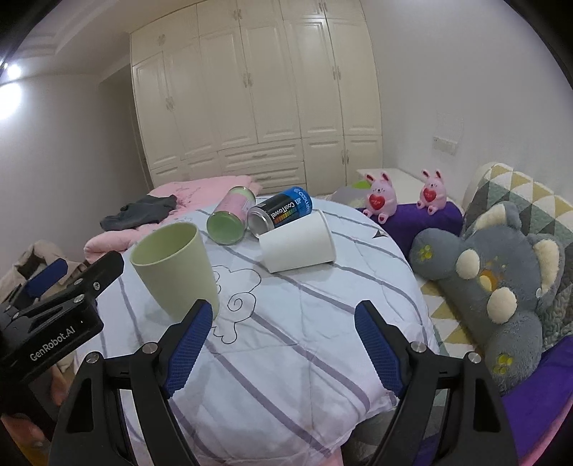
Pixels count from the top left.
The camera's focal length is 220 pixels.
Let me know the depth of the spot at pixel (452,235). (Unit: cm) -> approx. 57.9 centimeters
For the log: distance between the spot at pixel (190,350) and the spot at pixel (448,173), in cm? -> approx. 142.4 centimeters
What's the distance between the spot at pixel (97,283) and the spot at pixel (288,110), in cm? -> approx. 202.3 centimeters
